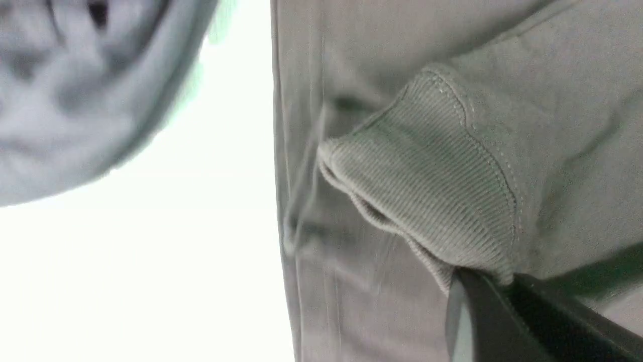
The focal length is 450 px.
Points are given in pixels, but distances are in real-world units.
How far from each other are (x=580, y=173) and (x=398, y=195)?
5.39 inches

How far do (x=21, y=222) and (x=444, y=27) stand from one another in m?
0.215

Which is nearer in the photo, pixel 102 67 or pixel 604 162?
pixel 102 67

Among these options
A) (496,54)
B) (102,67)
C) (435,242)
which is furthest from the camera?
(496,54)

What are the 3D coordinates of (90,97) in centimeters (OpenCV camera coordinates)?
(-8.4, -3.2, 16.5)

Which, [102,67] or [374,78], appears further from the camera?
[374,78]

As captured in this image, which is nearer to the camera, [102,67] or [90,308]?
[102,67]

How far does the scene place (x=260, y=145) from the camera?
218mm

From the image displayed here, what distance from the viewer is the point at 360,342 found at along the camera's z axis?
250 mm

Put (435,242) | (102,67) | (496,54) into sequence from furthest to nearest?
(496,54)
(102,67)
(435,242)

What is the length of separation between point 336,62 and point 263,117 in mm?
43

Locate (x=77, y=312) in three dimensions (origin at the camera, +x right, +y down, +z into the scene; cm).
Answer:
(-12.0, 6.2, 22.4)

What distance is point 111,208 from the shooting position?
214 mm

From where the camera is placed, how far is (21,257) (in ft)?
0.698

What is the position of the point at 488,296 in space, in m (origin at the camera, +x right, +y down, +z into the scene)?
(0.037, 0.024, 0.101)

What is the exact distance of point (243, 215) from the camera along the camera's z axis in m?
0.226

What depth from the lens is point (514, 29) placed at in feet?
0.686

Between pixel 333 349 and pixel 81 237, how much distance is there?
0.462ft

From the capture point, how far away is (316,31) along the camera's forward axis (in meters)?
0.207

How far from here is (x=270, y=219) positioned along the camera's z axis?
22.8 cm

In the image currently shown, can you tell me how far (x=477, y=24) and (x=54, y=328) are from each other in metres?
0.251

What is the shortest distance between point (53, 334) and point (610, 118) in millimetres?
289

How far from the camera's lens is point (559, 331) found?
90 millimetres
